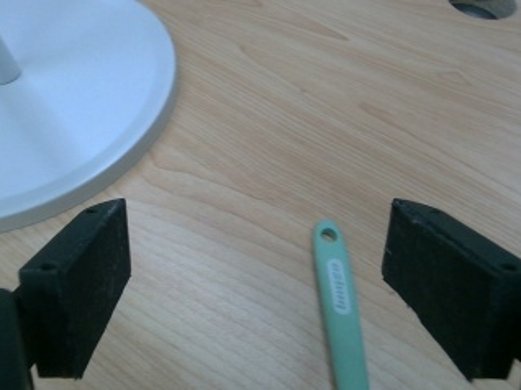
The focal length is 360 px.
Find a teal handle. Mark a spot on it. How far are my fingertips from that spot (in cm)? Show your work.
Where the fingertips would meet: pixel (255, 217), depth ≈ 11.2 cm
Teal handle: pixel (335, 276), depth ≈ 15.6 cm
Ahead = object depth - fingertip depth = 15.6 - 11.2 = 4.4 cm
Right of the fingertips ≈ 3.9 cm
Down from the fingertips ≈ 2.8 cm
Distance = √(ahead² + right² + down²) = √(4.4² + 3.9² + 2.8²) = 6.5 cm
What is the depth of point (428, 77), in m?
0.230
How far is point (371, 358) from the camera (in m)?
0.145
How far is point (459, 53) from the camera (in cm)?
24.3
